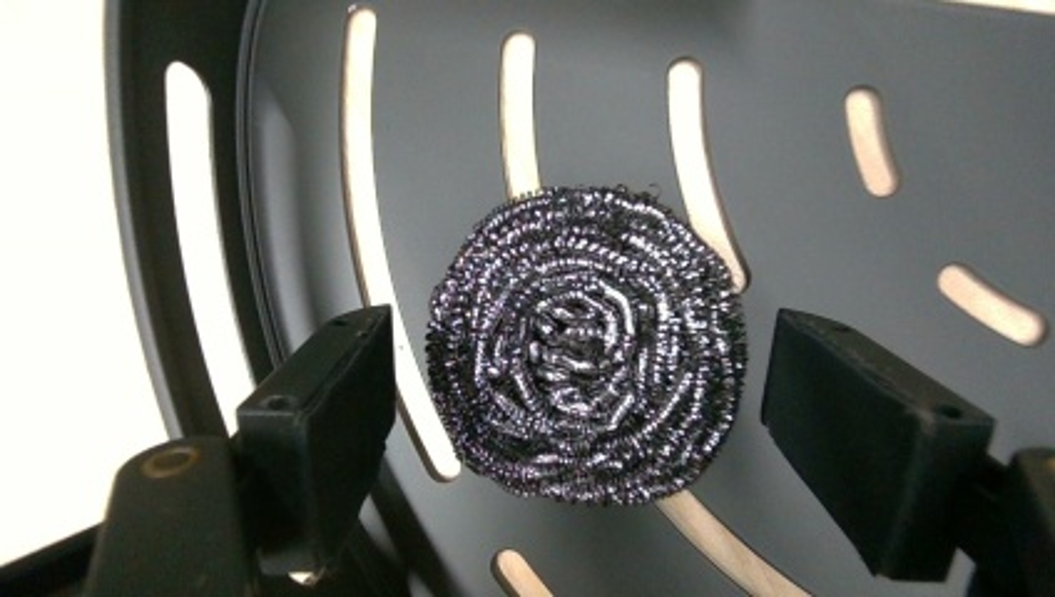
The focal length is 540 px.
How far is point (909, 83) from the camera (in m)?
0.126
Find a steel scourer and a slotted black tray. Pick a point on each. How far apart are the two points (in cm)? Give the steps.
Steel scourer: pixel (588, 342), depth ≈ 9.3 cm
Slotted black tray: pixel (872, 75), depth ≈ 12.7 cm
Gap in the image plane ≈ 9.3 cm
Depth gap = 12.7 − 9.3 = 3.4 cm
Total distance = √(gap in the image plane² + depth gap²) = √(9.3² + 3.4²) = 9.9 cm
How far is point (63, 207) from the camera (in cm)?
14.4
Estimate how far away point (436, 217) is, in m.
0.134
